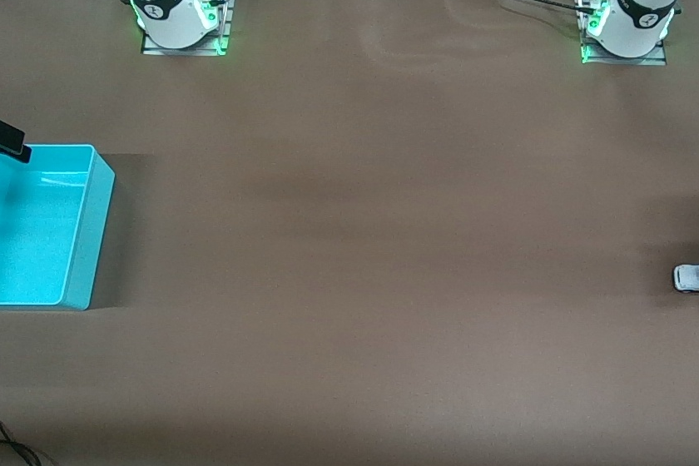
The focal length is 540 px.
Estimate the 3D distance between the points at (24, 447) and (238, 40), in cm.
93.5
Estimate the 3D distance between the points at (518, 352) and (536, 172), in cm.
38.3
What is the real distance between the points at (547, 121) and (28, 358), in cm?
115.0
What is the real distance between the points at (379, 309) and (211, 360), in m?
0.333
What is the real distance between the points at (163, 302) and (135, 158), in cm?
33.2
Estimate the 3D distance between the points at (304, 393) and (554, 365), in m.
0.472
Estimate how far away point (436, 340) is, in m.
1.041
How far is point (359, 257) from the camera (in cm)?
109.5
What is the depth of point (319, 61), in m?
1.240
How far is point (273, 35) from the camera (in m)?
1.265
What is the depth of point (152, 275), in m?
1.083
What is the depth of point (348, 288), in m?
1.074
